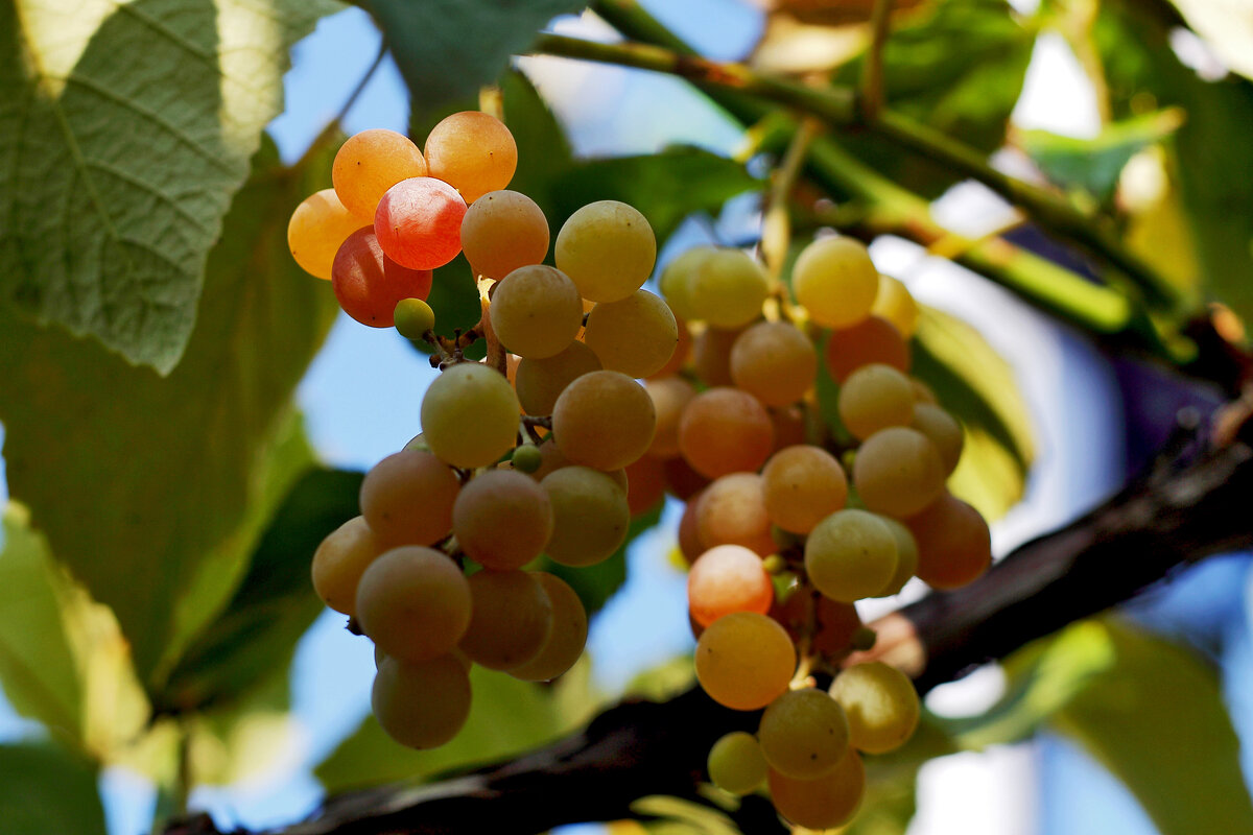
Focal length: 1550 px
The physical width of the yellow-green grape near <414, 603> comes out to 0.016 m.
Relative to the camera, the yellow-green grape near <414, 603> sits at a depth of 0.213 m.
